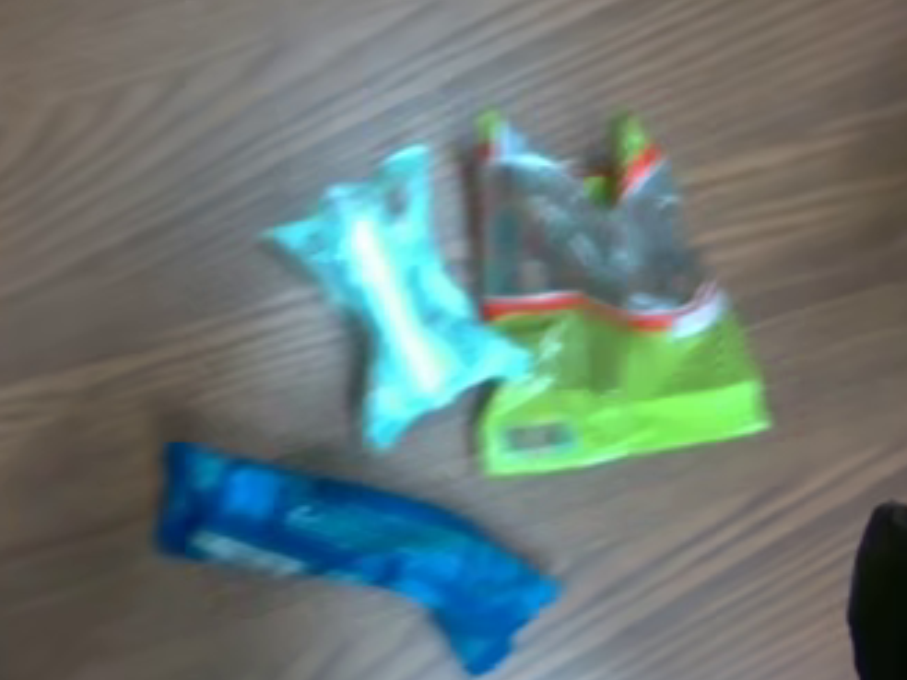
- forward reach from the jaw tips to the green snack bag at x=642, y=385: 27 cm.
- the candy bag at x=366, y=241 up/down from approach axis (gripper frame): Down 11 cm.
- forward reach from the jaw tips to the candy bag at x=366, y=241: 29 cm.
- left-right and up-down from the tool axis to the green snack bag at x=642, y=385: Right 13 cm; down 18 cm.
